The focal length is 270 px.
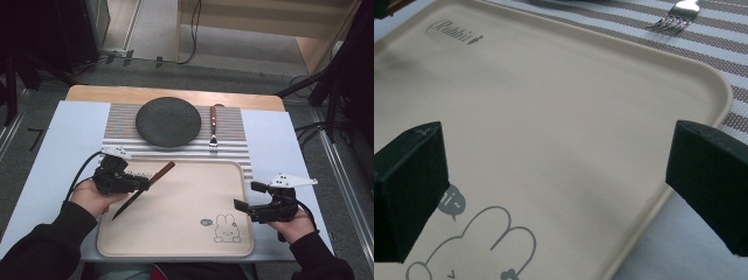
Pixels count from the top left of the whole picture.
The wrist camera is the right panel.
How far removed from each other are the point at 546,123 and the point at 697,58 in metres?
0.13

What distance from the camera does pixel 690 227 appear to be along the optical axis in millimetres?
144

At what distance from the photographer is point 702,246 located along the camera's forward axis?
0.14m

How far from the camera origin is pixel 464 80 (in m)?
0.25

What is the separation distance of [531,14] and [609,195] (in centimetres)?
23.8

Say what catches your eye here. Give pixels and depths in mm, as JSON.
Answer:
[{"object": "tray", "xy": [536, 110], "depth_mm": 211}]

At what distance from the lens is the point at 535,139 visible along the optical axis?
0.20 metres

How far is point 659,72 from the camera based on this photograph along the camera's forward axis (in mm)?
208

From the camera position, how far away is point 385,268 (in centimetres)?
15.9

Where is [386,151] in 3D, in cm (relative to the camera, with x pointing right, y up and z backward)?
(-5.0, -0.3, -7.2)

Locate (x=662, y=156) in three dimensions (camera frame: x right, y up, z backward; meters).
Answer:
(0.061, -0.010, -0.168)

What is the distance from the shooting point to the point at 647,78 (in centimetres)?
20.7

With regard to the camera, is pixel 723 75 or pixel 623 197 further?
pixel 723 75

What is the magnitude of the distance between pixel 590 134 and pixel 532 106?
0.06 metres

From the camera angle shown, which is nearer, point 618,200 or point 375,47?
point 618,200

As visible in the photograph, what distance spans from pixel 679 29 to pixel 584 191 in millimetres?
170

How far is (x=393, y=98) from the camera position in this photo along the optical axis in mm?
262

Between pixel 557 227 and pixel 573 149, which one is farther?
pixel 573 149
